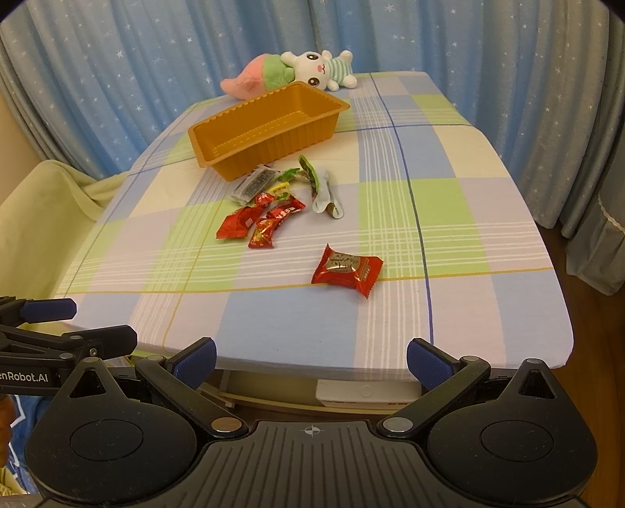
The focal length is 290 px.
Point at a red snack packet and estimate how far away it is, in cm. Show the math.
Pixel: (356, 272)
Endpoints: (319, 263), (376, 278)
Span in the image = √((376 - 319)² + (278 - 263)²) = 59 px
Actual span ≈ 6.1 cm
Distance from the camera = focal length × actual span / span in the image = 290 × 6.1 / 59 = 30.0 cm
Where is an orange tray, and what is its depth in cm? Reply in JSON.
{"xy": [298, 103], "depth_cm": 58.0}
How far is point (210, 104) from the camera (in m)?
0.81
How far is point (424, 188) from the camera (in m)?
0.38
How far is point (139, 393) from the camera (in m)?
0.07
